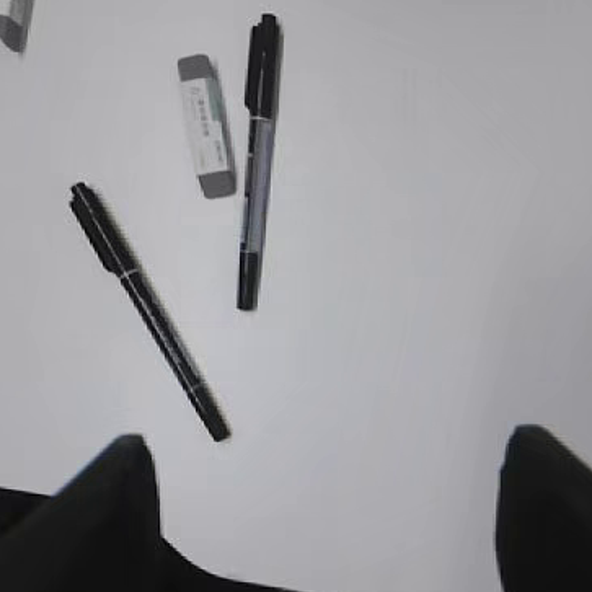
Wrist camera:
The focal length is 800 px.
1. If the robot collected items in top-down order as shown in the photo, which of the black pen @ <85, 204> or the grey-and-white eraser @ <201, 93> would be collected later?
The black pen.
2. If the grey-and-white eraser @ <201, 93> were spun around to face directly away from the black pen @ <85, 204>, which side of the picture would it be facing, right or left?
Right.
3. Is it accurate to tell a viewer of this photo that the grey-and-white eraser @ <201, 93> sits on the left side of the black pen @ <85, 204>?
No.
